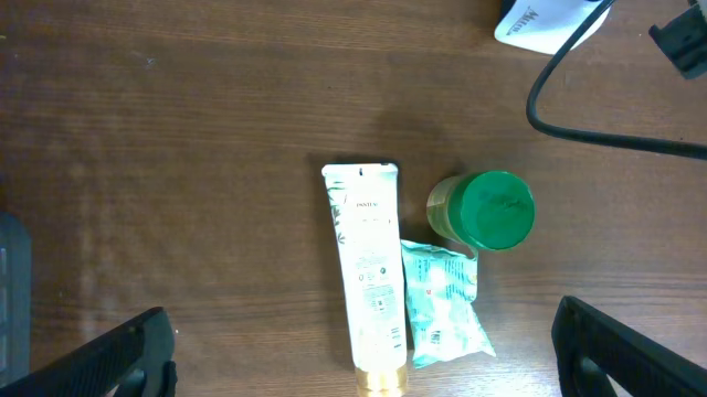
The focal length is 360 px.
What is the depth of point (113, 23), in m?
0.33
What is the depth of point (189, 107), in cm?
34.0
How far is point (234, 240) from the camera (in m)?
0.34
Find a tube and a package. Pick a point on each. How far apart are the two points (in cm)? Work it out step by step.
Tube: at (361, 183), depth: about 34.0 cm
Package: at (450, 336), depth: about 33.9 cm
Difference in the image plane: about 16.8 cm
Depth difference = 34.0 - 33.9 = 0.1 cm
Total distance = sqrt(difference in the image plane^2 + depth difference^2) = sqrt(16.8^2 + 0.1^2) = 16.8 cm
